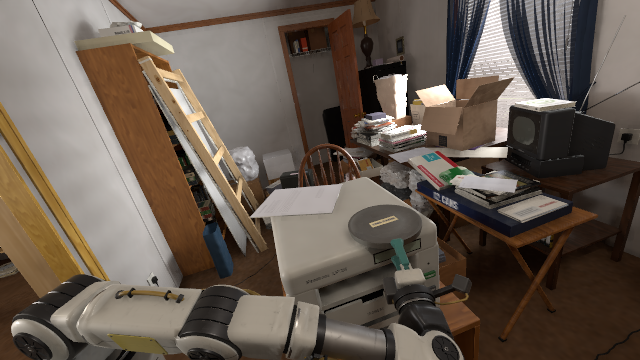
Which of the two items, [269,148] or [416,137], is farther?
[269,148]

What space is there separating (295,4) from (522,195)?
3254 mm

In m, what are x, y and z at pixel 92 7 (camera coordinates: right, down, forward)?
(-1.726, -1.309, 1.898)

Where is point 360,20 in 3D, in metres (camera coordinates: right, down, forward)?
(0.493, -1.941, 3.045)

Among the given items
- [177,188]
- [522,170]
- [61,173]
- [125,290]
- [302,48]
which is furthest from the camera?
[302,48]

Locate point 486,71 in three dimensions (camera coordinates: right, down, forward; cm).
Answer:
(144.3, -94.0, 216.8)

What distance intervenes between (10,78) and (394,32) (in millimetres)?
3432

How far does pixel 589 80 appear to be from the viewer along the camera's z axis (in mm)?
1479

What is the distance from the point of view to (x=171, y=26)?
9.604 ft

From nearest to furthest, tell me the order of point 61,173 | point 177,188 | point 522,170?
point 61,173
point 522,170
point 177,188

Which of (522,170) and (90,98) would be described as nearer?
(522,170)

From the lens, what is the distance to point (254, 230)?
7.240 ft

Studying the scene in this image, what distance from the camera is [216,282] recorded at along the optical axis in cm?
201.5

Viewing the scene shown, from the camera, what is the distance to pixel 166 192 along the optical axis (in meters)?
1.93

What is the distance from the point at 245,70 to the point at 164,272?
2.56 m

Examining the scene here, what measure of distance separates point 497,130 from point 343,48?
2.05m

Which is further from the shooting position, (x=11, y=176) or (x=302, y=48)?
(x=302, y=48)

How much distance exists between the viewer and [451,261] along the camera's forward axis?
1.26m

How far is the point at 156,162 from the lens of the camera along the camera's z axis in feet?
6.06

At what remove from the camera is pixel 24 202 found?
1.03 m

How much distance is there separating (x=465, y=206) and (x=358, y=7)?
292.9 cm

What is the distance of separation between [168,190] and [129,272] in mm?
638

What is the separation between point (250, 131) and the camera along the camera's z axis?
11.561 ft
